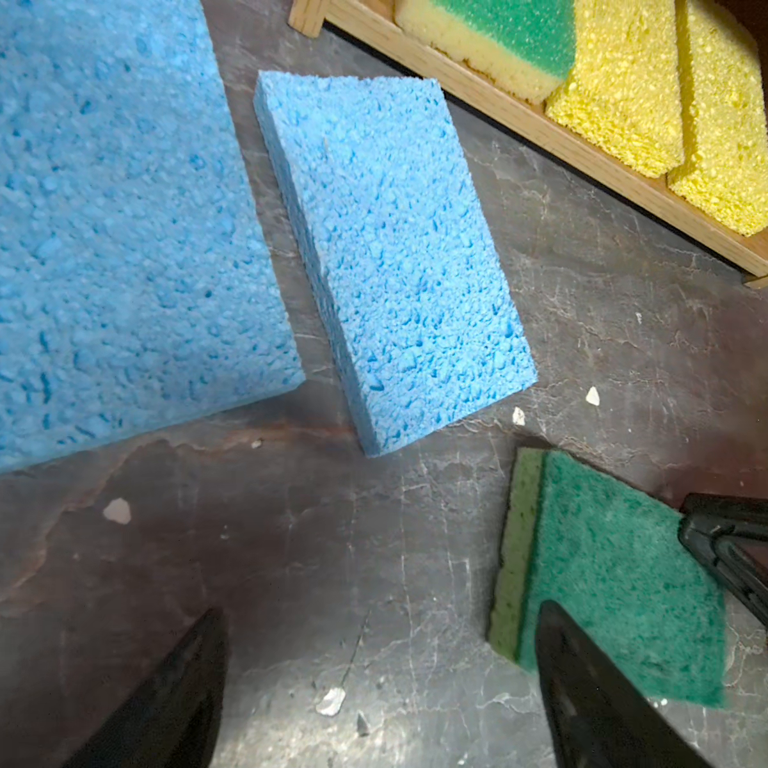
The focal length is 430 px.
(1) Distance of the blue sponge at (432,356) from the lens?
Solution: Somewhere near 0.152 meters.
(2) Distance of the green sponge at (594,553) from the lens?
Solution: Somewhere near 0.164 meters.
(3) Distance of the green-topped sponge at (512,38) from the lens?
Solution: Somewhere near 0.164 meters.
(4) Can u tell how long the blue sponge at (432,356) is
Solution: Roughly 0.121 meters at its longest.
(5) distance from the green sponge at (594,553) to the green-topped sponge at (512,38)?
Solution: Around 0.184 meters.
